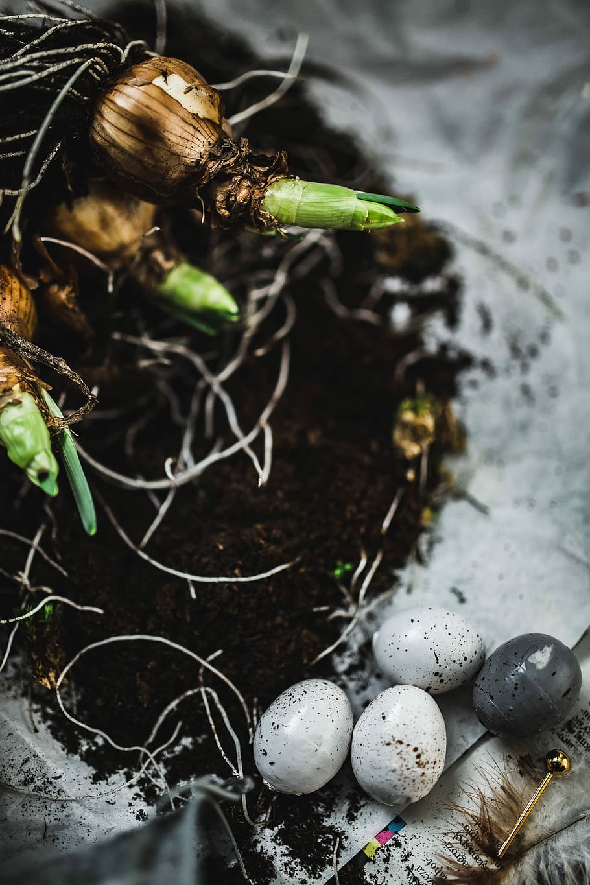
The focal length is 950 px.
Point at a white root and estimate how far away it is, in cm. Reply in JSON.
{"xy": [187, 574], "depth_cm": 27.0}
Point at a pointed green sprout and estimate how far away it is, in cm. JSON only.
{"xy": [330, 206], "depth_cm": 23.9}
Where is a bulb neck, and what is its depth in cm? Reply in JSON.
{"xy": [240, 186], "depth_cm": 24.4}
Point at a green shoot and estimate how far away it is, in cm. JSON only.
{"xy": [74, 471], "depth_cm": 23.8}
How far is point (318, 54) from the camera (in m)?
0.344
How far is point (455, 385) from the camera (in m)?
0.315
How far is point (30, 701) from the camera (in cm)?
26.9
